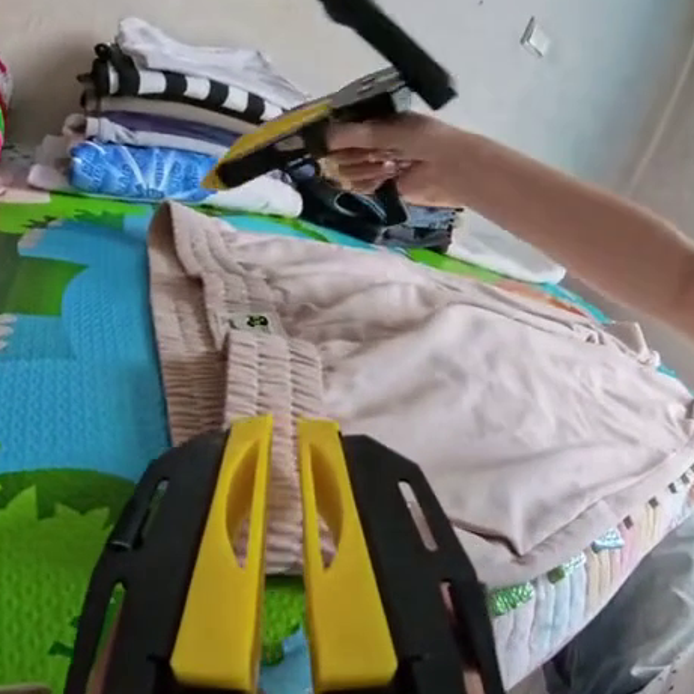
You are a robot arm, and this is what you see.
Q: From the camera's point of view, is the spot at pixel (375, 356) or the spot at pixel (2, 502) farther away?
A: spot at pixel (375, 356)
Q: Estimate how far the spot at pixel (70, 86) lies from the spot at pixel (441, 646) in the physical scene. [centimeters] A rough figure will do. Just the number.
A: 113
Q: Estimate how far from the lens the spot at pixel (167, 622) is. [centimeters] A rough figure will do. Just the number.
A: 6
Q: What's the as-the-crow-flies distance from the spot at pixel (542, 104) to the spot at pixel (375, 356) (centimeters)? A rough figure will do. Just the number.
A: 159
